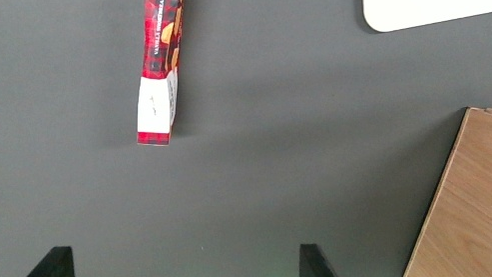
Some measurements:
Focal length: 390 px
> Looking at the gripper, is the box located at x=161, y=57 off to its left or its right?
Left
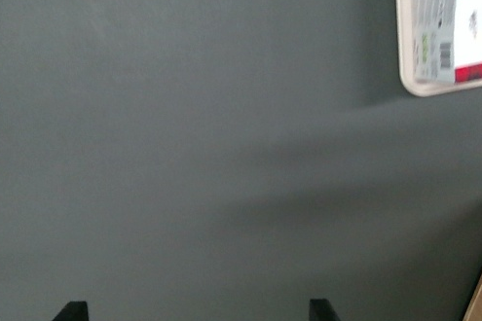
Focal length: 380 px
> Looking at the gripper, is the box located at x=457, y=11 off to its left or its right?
Right
